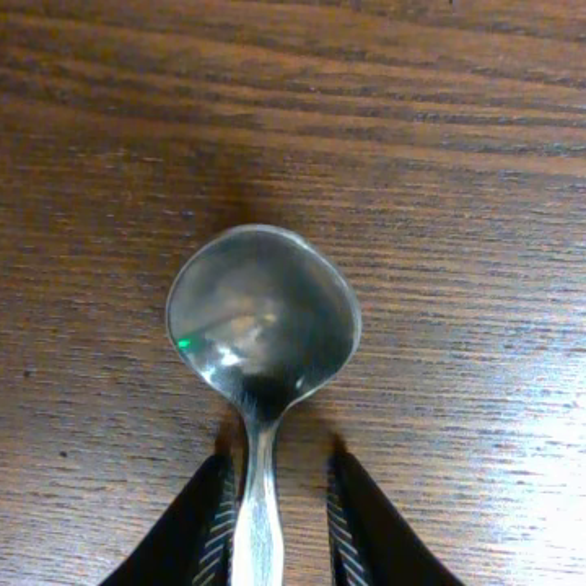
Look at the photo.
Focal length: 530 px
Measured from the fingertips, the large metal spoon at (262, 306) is 0.035 meters away.
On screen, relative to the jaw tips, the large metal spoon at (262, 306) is higher.
